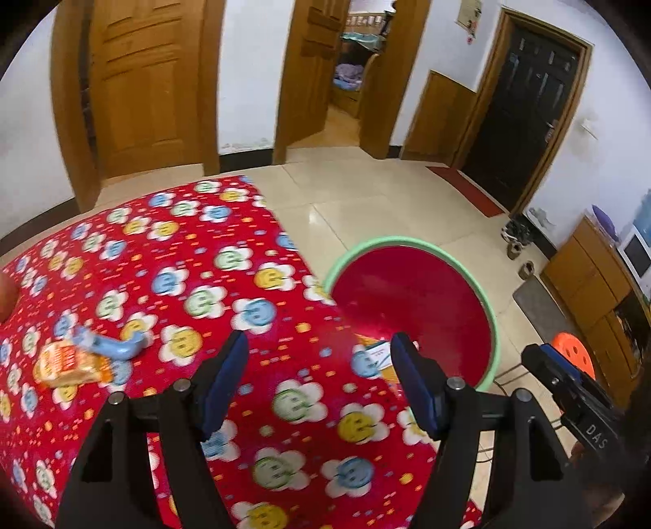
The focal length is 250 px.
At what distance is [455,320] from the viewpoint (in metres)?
0.35

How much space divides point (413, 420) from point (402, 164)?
7.055 feet

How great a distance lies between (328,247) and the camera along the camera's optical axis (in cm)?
111.2

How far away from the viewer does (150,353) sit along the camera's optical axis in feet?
0.56

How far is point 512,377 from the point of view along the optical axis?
0.76 meters

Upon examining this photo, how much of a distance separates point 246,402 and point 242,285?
0.369 feet

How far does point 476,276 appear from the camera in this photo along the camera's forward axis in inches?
45.62

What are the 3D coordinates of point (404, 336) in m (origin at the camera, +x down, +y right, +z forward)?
(0.030, 0.037, 0.106)

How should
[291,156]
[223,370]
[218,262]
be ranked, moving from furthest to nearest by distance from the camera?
1. [291,156]
2. [218,262]
3. [223,370]

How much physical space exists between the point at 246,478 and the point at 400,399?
140mm

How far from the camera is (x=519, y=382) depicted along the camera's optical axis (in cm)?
73.9

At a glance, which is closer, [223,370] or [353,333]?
[223,370]

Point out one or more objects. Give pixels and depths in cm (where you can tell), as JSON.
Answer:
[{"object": "orange snack wrapper", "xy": [67, 364]}, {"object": "pale blue wrapper", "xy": [110, 344]}, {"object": "red smiley-patterned cloth", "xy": [183, 277], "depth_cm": 22.7}]

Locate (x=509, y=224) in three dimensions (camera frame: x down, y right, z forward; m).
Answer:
(-0.348, 1.449, 1.520)

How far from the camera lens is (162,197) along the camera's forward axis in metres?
0.31

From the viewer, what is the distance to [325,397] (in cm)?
17.7

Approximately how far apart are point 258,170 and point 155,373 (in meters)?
1.51

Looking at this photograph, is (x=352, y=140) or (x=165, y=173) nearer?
(x=165, y=173)
